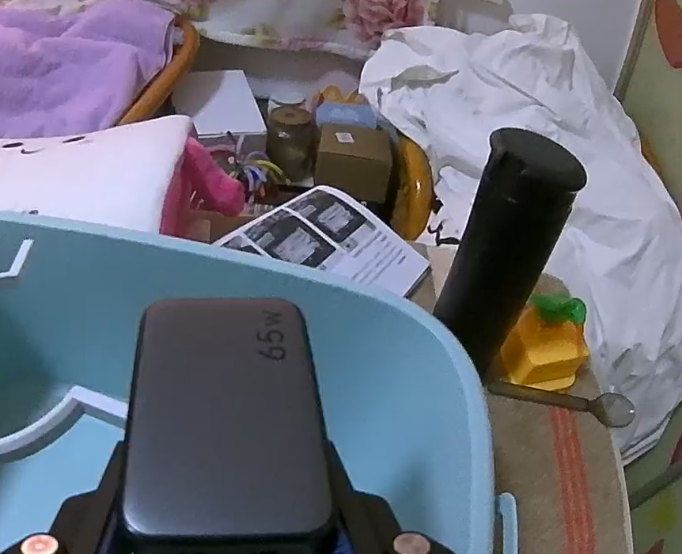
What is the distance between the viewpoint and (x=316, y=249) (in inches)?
17.41

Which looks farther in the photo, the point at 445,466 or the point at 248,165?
the point at 248,165

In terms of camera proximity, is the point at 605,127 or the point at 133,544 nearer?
the point at 133,544

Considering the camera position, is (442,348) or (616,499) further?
(616,499)

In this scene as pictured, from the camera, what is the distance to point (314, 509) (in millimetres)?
83

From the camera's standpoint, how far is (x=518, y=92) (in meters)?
0.77

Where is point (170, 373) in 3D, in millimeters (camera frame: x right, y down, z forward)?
(-37, 21, 100)

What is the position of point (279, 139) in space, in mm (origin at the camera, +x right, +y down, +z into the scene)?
(-117, -284, 974)

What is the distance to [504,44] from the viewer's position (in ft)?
2.64

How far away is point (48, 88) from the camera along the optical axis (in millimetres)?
722

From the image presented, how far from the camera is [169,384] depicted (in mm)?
98

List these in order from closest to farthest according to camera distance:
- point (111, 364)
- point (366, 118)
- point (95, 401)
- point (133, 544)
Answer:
point (133, 544)
point (95, 401)
point (111, 364)
point (366, 118)

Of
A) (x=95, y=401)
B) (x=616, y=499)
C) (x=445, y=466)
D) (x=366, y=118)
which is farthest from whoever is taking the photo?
(x=366, y=118)

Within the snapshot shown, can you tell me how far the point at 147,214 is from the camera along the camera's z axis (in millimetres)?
334

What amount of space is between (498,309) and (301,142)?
72.2 cm

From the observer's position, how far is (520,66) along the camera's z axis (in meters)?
0.79

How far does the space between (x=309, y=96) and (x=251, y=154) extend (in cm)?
33.2

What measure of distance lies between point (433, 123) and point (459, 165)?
0.08 meters

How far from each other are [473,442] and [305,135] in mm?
869

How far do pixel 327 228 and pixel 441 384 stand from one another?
0.27 meters

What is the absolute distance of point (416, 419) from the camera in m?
0.23

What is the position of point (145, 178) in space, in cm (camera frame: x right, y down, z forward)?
(-15.0, -8.0, 35.6)

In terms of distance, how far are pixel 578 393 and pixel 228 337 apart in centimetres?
41.3
